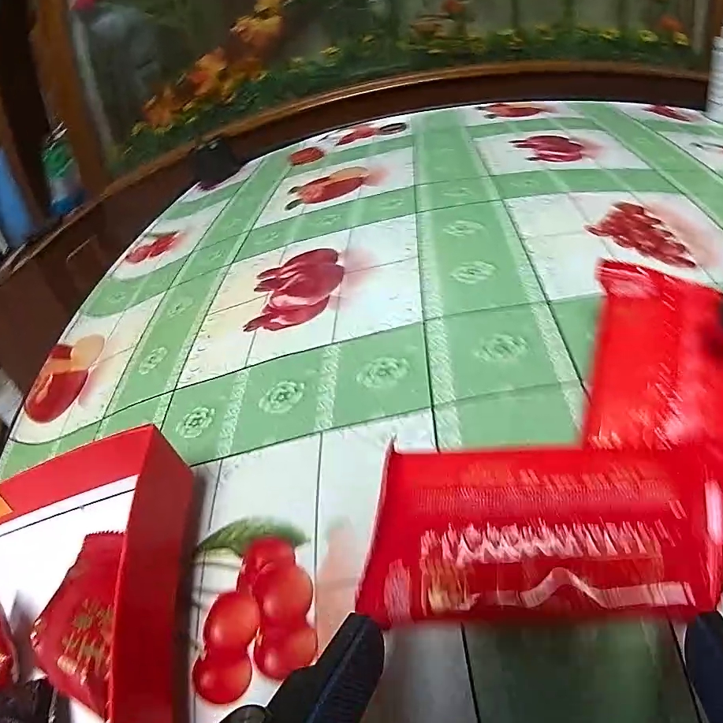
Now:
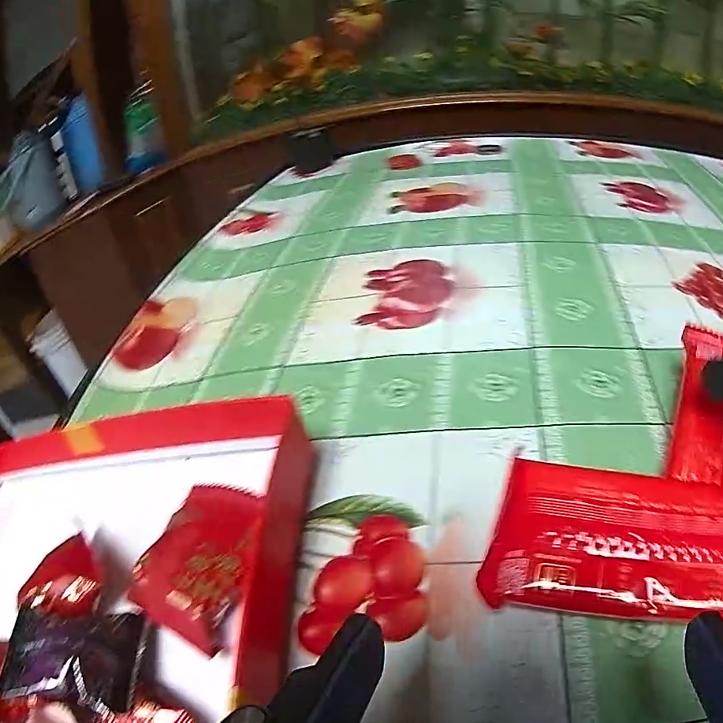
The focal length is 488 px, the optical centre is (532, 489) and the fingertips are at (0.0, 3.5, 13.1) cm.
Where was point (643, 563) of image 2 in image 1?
[553, 555]
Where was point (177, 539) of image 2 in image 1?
[66, 598]
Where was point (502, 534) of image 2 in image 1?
[380, 544]
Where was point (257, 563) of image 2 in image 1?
[119, 615]
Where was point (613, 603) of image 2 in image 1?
[520, 608]
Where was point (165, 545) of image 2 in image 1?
[56, 606]
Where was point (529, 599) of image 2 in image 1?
[418, 616]
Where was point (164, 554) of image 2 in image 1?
[54, 616]
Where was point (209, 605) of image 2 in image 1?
[93, 666]
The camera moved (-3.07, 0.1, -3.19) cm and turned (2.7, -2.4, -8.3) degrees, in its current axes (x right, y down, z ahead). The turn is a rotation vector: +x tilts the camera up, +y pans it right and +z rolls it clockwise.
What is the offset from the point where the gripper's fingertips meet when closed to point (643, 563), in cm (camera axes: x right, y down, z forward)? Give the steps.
Same point in image 1: (553, 555)
Lens distortion: small
Corrected for the turn = (553, 555) rotated by (-2.7, 2.4, 8.3) degrees = (562, 583)
Shift in x = 562 - 643 = -81 px
Pixels from centre = 562 - 532 = 30 px
Depth = (focal length * move right - pixels from centre * move ahead) / shift = (488 * (-3.07) - 30 * (-3.19)) / (-81) = (-1498.16 - (-95.7)) / (-81) = -1402.46 / (-81) = 17.3 cm
Right of the camera = (x - centre x) * depth / focal length = (643 - 532) * 17.3 / 488 = 3.9 cm
Down from the camera = (y - centre y) * depth / focal length = (563 - 489) * 17.3 / 488 = 2.6 cm
From the fingertips = (right, down, depth) - fingertips = (3.9, 2.6, 17.3) - (0.0, 3.5, 13.1) = (3.9, -0.9, 4.2) cm
Between the fingers? no
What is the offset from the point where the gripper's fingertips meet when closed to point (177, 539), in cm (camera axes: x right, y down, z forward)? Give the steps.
Same point in image 1: (66, 598)
Lens distortion: too large to triangulate
Depth by eye ≈ 14.3 cm
Right of the camera ≈ -13.0 cm
Down from the camera ≈ 1.8 cm
From the fingertips = (right, down, depth) - fingertips = (-13.0, 1.8, 14.3) - (0.0, 3.5, 13.1) = (-13.0, -1.7, 1.2) cm
Between the fingers? no
